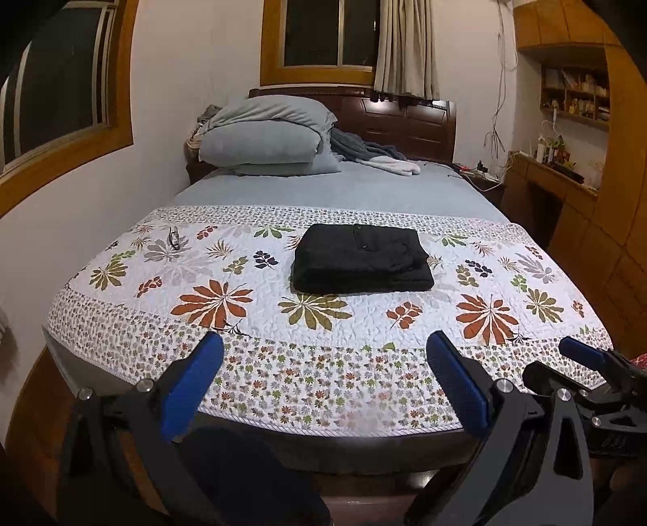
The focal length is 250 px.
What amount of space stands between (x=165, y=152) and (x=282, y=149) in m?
1.10

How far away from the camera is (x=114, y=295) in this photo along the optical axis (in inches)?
17.88

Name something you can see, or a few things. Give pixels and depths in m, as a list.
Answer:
- pants (362,259): 0.554 m
- headboard (409,121): 1.783 m
- bed (336,194): 1.100 m
- floral quilt (227,308): 0.485 m
- rumpled blanket (372,156): 1.533 m

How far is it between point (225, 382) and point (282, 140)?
1199mm

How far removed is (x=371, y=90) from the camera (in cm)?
170.3

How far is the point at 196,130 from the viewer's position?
1771 millimetres

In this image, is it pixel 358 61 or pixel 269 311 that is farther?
pixel 358 61

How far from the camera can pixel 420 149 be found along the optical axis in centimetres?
186.6

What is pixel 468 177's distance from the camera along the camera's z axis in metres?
1.77

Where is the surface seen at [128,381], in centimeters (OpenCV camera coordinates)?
(-37.7, 22.0, 32.2)

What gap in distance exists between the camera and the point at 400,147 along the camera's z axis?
188.1cm

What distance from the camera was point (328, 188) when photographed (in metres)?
1.17

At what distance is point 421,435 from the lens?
0.30 m

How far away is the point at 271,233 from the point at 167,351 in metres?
0.50

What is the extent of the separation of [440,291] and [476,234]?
0.42 metres

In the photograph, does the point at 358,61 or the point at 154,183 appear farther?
the point at 358,61

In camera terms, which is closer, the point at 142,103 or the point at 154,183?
the point at 142,103

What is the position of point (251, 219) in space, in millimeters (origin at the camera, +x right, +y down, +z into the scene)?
(-271, -172, 871)
